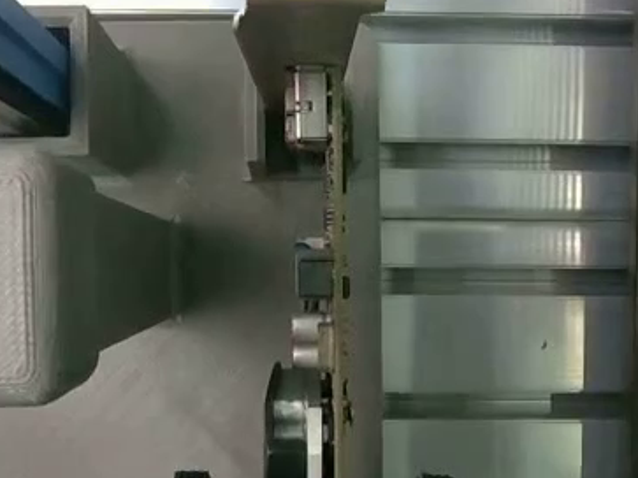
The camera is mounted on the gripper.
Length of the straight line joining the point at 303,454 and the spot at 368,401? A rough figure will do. 0.08 metres
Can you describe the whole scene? A circuit board stands on its edge in the middle of a grey surface, with several components sticking out from its left side. To the right is a shiny metallic structure divided into horizontal sections, and on the left are a rounded grey object and a grey box-like shape with something blue inside.
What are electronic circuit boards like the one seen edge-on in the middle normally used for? Holding and connecting electronic components
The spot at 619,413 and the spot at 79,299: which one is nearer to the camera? The spot at 79,299
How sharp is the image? Slightly soft, with little fine detail
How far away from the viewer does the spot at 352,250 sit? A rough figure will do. 0.22 metres
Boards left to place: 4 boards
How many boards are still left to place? There are 4 boards left to place.
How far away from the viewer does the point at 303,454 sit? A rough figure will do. 0.14 metres
